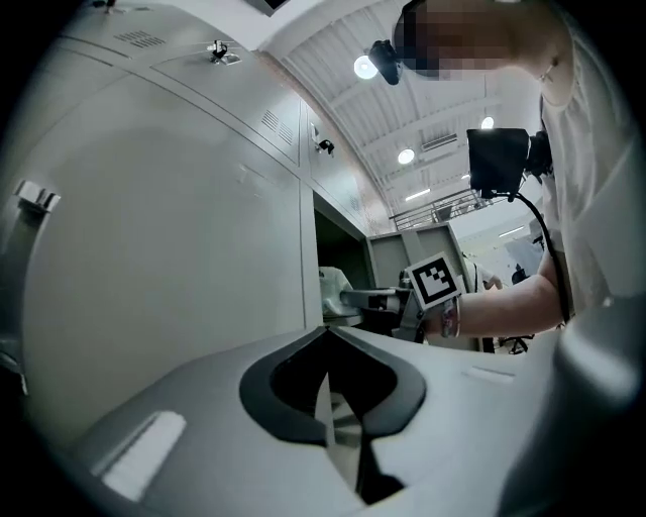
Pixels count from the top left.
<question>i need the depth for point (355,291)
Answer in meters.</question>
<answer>0.264 meters</answer>
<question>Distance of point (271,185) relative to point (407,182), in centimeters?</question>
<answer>613.5 centimeters</answer>
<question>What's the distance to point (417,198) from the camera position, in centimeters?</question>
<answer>491.5 centimeters</answer>
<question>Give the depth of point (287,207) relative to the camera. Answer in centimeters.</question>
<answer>17.1 centimeters</answer>
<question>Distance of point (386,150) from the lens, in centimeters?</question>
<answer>382.5 centimeters</answer>
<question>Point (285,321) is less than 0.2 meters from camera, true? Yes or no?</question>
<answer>Yes</answer>
